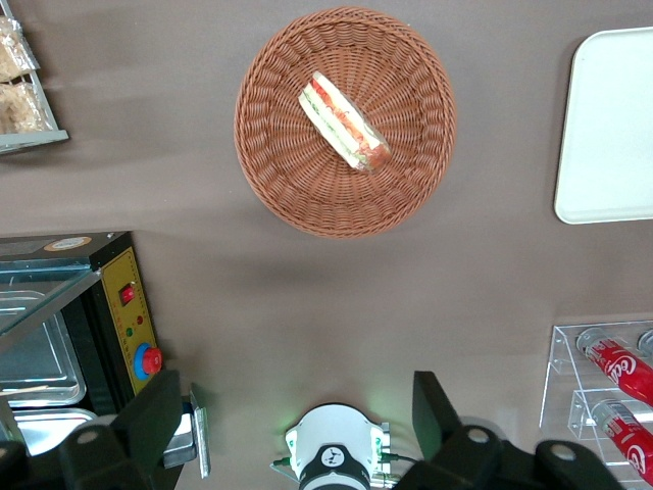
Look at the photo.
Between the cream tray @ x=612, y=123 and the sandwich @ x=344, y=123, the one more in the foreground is the sandwich.
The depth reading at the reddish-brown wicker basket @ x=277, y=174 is 57.9 cm.
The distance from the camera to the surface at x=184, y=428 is 68.2 cm.
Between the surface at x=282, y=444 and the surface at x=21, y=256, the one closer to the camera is the surface at x=21, y=256.
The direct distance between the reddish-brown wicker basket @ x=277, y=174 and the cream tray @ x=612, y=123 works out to 48.8 cm.
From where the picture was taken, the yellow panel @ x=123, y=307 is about 59.1 cm away.
